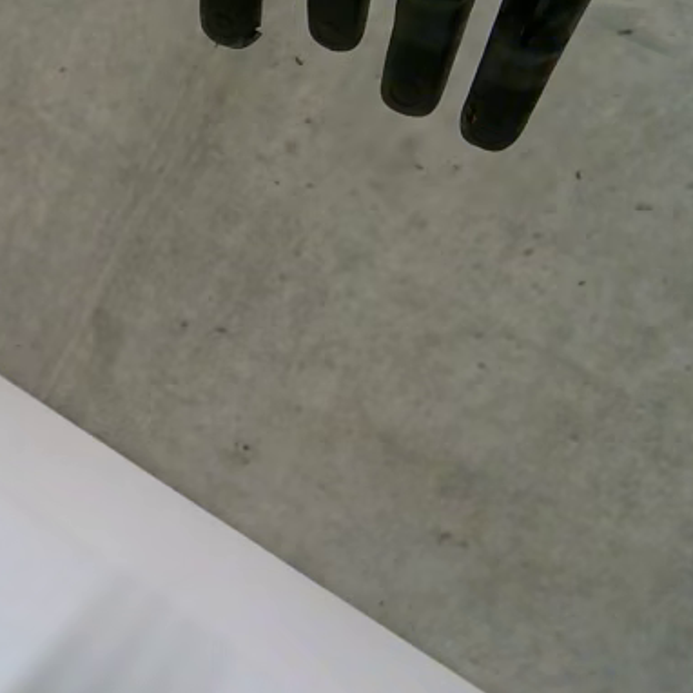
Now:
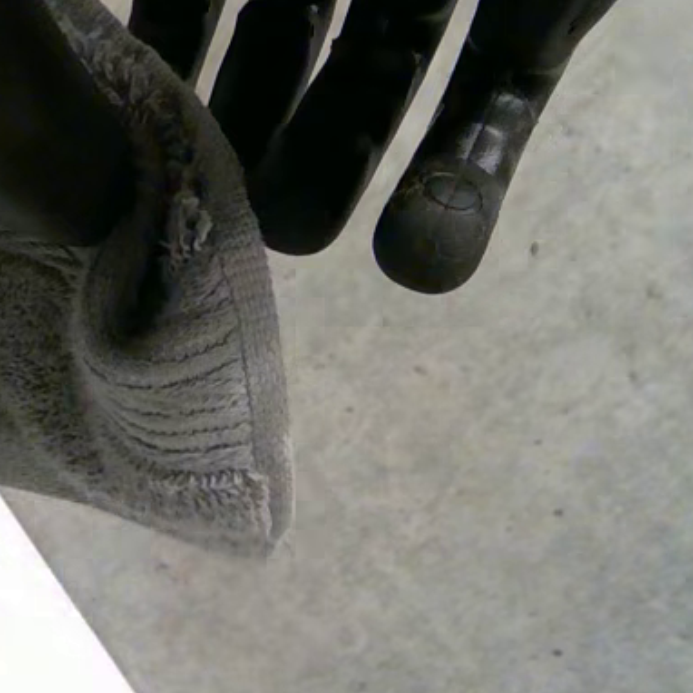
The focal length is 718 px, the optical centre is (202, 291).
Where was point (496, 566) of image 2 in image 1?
out of view
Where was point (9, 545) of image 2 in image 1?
[276, 578]
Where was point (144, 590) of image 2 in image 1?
[437, 570]
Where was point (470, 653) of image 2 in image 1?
out of view
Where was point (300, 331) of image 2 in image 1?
[491, 224]
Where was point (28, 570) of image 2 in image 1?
[307, 597]
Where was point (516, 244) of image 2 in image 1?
[692, 28]
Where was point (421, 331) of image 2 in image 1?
[626, 165]
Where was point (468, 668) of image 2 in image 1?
out of view
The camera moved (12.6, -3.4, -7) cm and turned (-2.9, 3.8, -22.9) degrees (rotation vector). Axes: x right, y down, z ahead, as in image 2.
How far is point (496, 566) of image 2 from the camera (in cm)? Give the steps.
Same point in image 1: out of view, so can't triangulate
Depth: about 67.7 cm
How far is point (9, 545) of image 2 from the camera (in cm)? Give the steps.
Same point in image 1: (276, 578)
Lens distortion: small
Corrected for the turn = (276, 578) rotated by (2.9, -3.8, 22.9) degrees = (120, 534)
Disparity in x = 120 - 9 = 111 px
Pixels from centre = 120 - 202 = -82 px
Depth = (focal length * move right - pixels from centre * move ahead) / disparity = (718 * 12.6 - (-82) * (-7)) / 111 = (9046.8 - 574) / 111 = 8472.8 / 111 = 76.3 cm
